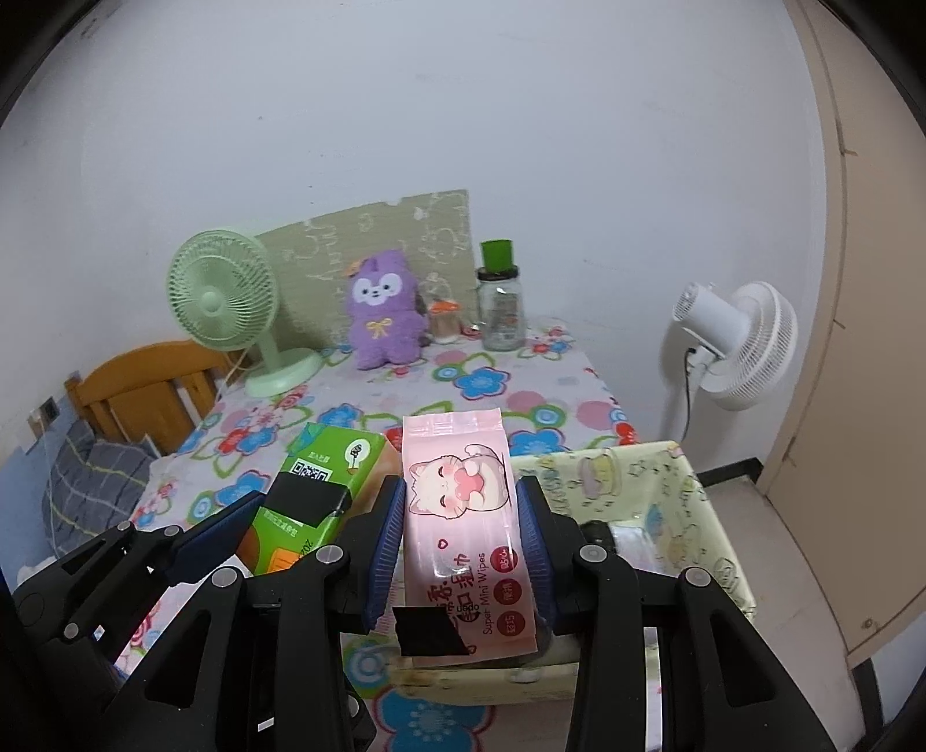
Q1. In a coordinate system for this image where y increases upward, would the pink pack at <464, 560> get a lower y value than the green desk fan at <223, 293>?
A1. yes

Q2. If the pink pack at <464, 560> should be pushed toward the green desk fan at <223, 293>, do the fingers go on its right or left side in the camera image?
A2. right

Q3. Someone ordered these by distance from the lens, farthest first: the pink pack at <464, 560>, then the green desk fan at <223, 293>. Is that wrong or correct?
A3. wrong

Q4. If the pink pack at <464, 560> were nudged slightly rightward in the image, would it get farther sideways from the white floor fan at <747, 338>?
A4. no

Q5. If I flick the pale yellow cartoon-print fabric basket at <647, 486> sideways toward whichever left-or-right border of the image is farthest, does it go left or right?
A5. left

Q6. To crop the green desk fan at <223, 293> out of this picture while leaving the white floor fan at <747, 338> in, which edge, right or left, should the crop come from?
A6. left

